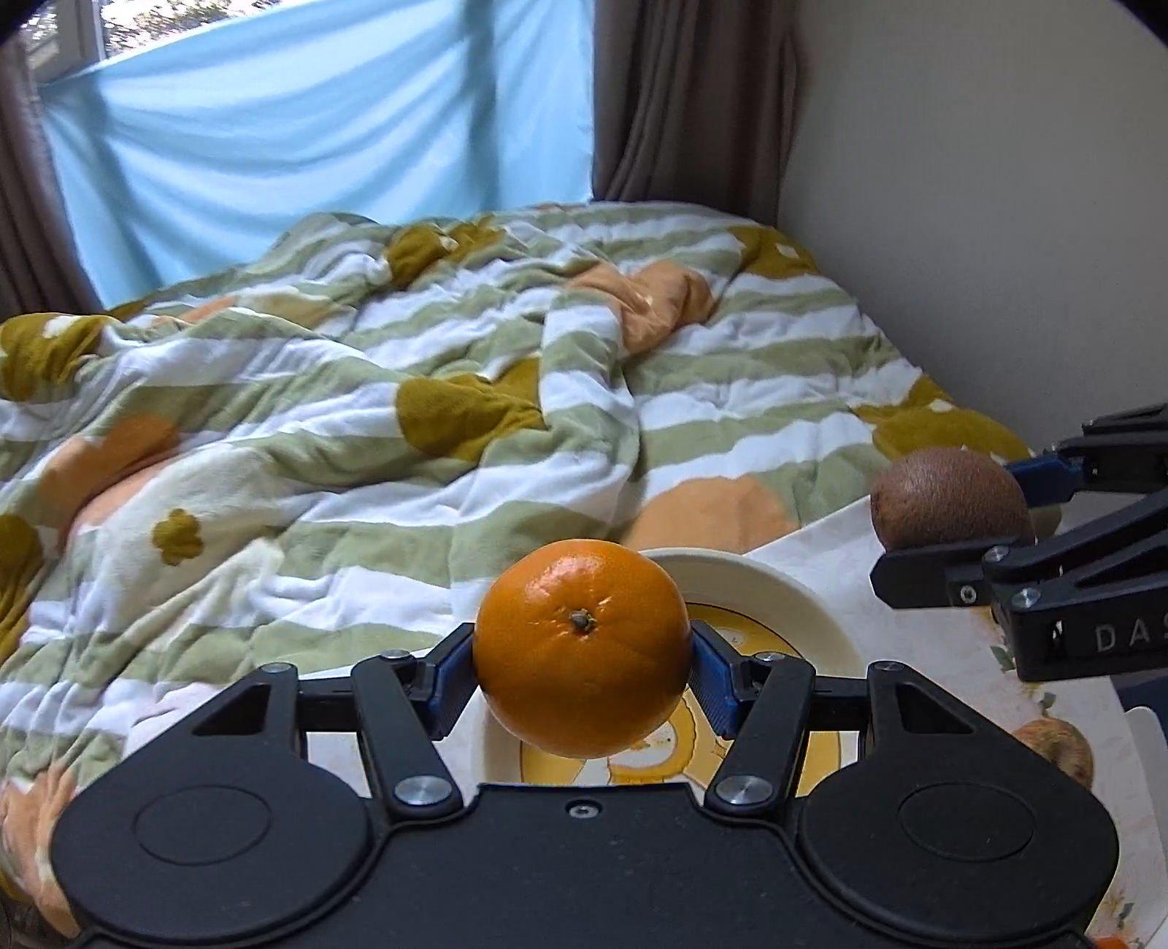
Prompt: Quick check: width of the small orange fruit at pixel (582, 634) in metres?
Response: 0.051

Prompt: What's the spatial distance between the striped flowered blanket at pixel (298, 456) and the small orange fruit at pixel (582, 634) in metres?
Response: 0.534

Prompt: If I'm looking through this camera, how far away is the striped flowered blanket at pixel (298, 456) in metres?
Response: 0.538

